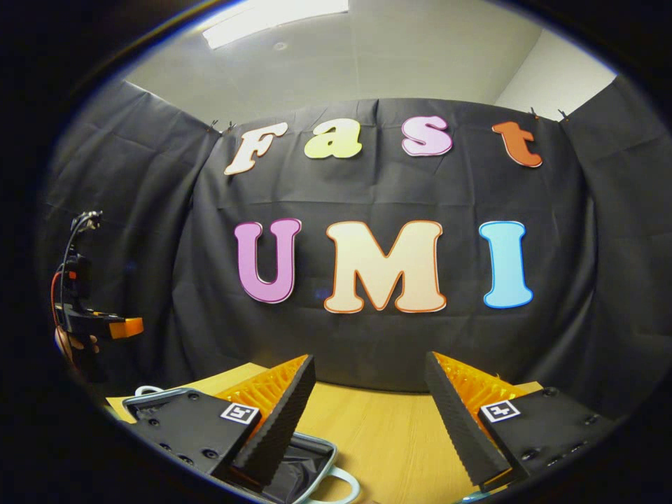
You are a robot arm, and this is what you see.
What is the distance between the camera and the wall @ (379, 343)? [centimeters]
65.5 centimetres
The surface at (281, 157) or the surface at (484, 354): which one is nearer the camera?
The surface at (484, 354)
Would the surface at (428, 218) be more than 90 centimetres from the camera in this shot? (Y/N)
N
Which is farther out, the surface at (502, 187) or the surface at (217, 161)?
The surface at (217, 161)
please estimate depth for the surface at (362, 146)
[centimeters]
81.8 centimetres
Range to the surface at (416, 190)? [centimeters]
72.2 centimetres
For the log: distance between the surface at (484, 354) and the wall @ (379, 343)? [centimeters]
36.4 centimetres
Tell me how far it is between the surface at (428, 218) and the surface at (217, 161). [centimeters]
107.8 centimetres
